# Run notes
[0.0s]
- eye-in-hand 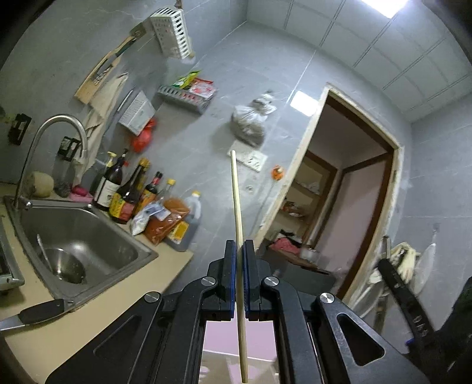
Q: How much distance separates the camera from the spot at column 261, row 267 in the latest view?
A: 92 mm, roughly.
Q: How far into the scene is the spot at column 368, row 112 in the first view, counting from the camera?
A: That's 880 mm.
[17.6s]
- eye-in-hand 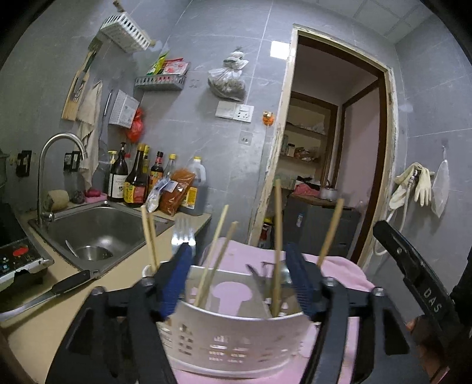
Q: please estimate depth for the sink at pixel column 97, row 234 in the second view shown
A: About 539 mm from the camera.
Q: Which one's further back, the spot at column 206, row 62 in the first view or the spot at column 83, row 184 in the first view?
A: The spot at column 206, row 62 in the first view is deeper.
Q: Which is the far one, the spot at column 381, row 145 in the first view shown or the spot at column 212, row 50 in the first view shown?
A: The spot at column 381, row 145 in the first view shown lies farther out.
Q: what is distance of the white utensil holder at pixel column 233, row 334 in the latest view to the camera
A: Maybe 124 mm.
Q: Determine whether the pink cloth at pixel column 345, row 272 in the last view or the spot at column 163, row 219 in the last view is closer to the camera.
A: That would be the pink cloth at pixel column 345, row 272 in the last view.
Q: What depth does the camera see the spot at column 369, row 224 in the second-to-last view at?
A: The depth is 969 mm.
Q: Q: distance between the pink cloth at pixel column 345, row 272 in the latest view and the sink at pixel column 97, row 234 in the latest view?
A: It comes to 876 mm.
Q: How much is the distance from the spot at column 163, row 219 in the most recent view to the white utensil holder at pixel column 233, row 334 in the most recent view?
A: Around 576 mm, point to point.
